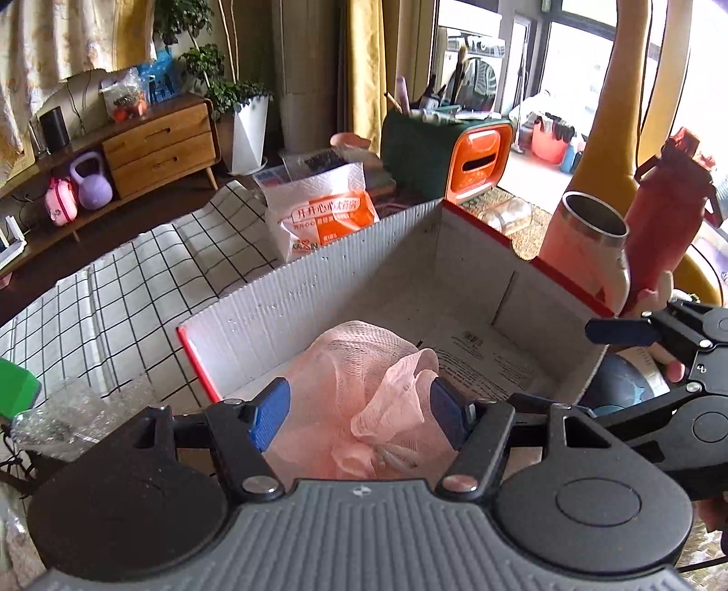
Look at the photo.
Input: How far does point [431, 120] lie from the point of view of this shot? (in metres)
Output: 0.420 metres
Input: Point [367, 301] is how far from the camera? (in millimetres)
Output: 347 millimetres
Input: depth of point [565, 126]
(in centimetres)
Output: 189.1 centimetres
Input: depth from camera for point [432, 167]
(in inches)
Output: 17.8 inches
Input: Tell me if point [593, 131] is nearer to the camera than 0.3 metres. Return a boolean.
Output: False
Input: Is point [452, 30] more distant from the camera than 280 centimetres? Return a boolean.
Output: False
